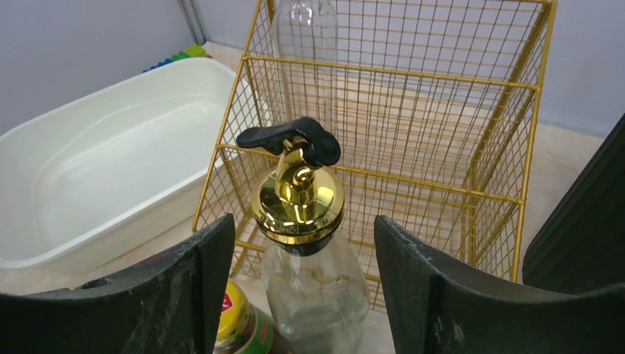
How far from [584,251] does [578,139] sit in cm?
31.6

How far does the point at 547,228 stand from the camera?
12.19 inches

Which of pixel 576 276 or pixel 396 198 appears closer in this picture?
pixel 576 276

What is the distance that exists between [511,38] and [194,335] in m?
0.565

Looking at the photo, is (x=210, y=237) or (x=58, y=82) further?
(x=58, y=82)

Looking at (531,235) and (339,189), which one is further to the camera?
(531,235)

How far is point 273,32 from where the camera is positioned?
29.4cm

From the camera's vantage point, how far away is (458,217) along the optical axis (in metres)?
0.401

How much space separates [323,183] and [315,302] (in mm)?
66

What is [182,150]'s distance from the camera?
51.4 cm

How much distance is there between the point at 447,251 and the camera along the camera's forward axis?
37.5 cm

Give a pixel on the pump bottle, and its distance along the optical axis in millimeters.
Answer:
(312, 283), 144 millimeters

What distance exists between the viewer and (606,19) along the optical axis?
0.406m

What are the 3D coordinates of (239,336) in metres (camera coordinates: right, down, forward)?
(-0.039, 0.083, 0.168)

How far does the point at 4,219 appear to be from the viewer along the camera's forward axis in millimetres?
377

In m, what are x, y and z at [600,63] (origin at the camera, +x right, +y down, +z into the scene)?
(0.402, -0.161, 0.441)

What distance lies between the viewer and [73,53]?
56.6cm

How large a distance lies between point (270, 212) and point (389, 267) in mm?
49
